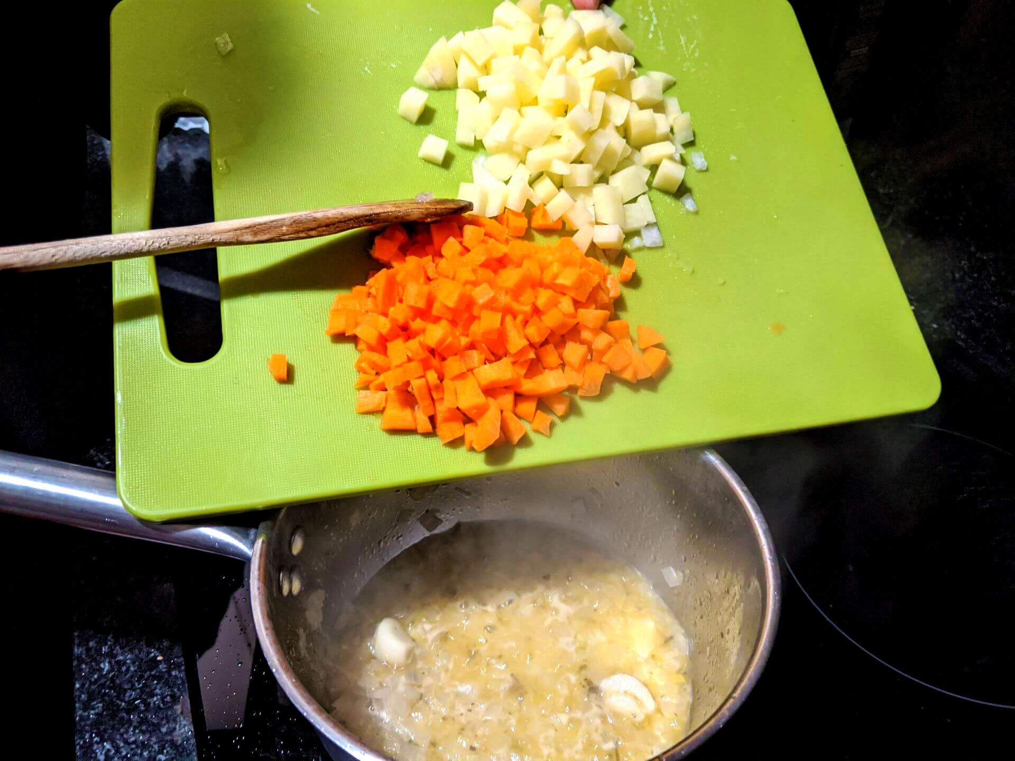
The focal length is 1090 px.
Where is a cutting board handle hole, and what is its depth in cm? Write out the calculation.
Pixel: (188, 266)
Opposite edges: (180, 114), (194, 361)
Size in the image = √((194 - 180)² + (361 - 114)²) = 247 px
Actual size ≈ 9.0 cm
Depth = focal length × actual size / size in the image = 1090 × 9.0 / 247 = 39.7 cm
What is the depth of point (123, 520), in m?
0.303
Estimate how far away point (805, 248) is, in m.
0.362
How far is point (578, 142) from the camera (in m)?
0.349
